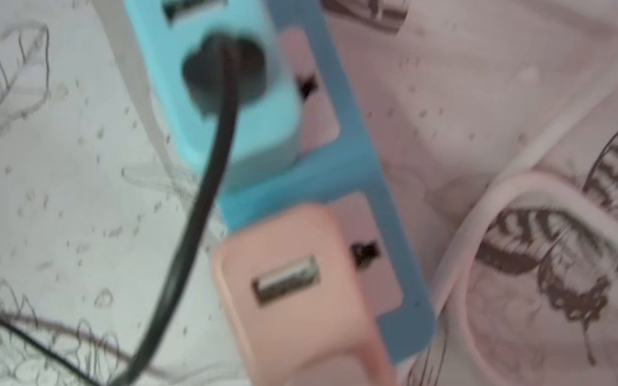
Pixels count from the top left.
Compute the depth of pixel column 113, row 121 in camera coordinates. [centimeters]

Approximately 15.5 centimeters

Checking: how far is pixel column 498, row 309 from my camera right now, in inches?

Approximately 6.3 inches

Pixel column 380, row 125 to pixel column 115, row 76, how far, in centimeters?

Approximately 9.7 centimeters

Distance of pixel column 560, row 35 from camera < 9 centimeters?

No

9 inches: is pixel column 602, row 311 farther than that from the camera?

No

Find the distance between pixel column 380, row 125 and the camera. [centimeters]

Approximately 16.3 centimeters

